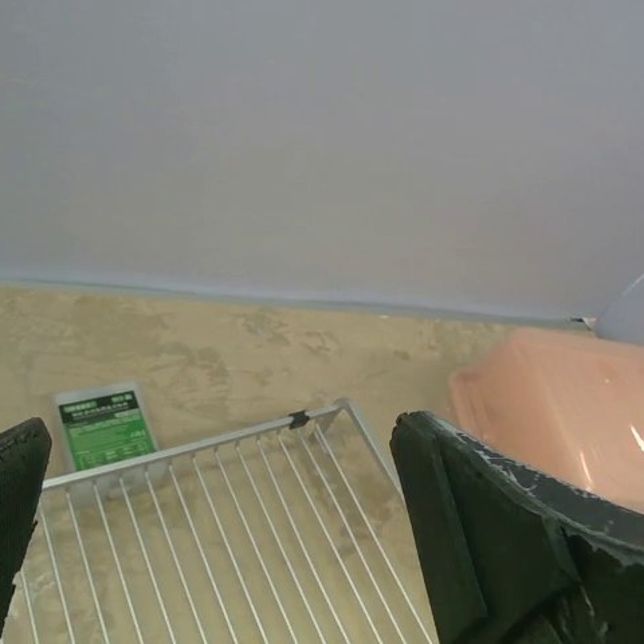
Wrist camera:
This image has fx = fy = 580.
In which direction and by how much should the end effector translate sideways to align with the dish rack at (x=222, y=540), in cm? left 2.9
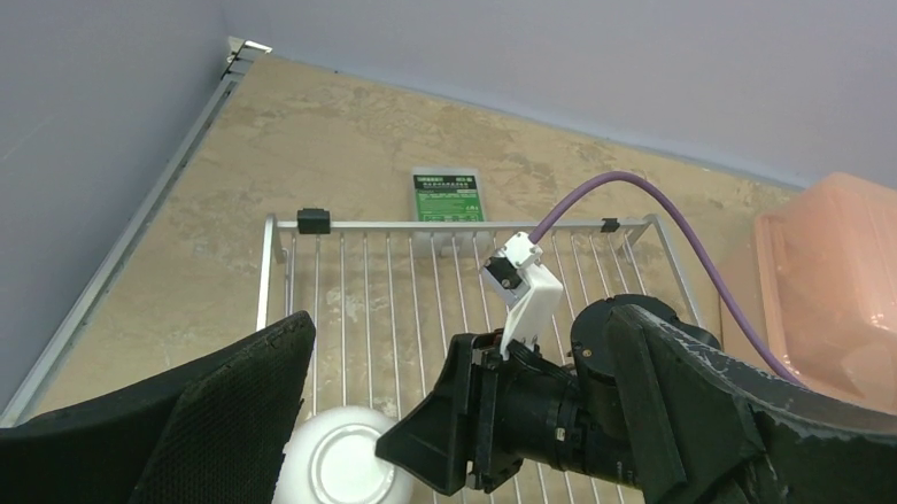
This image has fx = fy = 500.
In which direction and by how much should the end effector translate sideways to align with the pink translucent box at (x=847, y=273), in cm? right 32.6
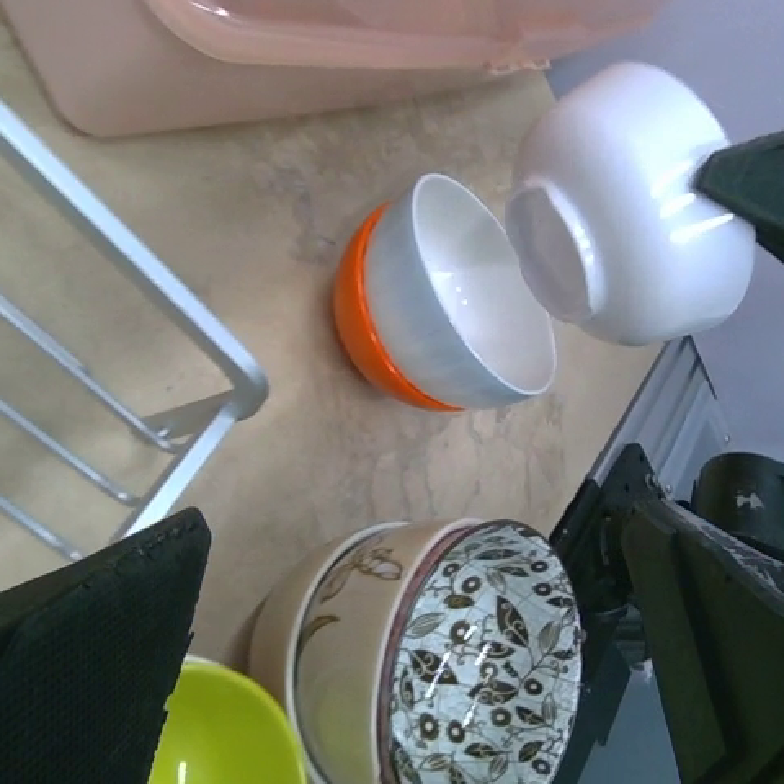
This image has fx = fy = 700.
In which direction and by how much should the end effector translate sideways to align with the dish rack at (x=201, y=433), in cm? left 8.0
